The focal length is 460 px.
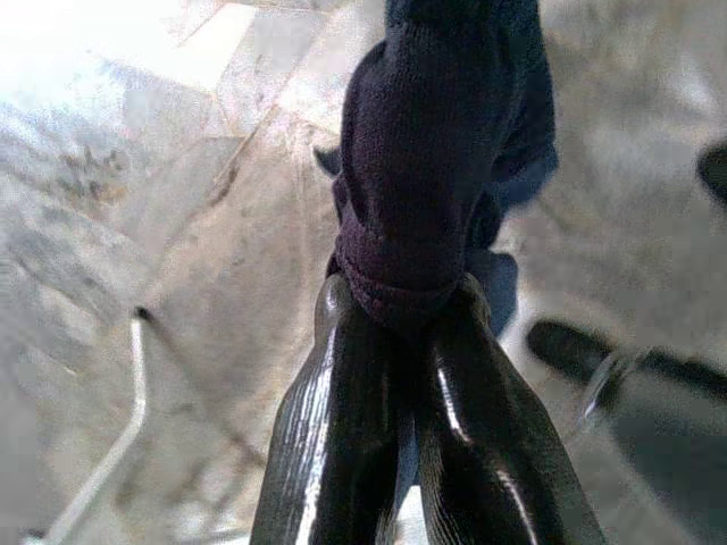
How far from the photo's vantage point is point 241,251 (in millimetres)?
814

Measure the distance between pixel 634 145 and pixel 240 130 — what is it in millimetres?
631

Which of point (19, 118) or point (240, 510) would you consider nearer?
point (240, 510)

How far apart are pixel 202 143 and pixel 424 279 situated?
86.7 cm

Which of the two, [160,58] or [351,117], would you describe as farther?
[160,58]

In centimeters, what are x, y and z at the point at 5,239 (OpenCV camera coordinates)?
(-79.4, -7.1, 100.3)

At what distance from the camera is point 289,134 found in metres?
0.787

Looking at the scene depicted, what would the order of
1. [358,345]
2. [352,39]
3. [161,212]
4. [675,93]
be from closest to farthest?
[358,345] < [675,93] < [352,39] < [161,212]

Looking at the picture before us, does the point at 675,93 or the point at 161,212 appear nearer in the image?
the point at 675,93

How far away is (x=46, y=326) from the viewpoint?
0.964 m

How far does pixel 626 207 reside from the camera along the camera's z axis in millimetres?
627

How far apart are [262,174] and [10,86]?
26.58 inches

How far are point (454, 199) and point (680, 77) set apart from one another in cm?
74.8

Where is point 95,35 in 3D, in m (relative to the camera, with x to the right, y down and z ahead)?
(-0.552, -0.481, 0.932)

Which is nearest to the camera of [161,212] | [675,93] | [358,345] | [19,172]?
[358,345]

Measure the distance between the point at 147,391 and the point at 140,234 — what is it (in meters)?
0.302

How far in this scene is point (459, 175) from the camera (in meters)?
0.066

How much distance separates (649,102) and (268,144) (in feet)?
1.931

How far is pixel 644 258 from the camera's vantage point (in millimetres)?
619

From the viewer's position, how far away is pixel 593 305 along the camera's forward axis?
637 mm

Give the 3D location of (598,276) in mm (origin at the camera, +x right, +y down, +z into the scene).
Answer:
(320, 7, 636)

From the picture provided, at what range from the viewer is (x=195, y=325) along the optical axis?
33.33 inches

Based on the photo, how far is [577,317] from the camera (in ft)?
2.109
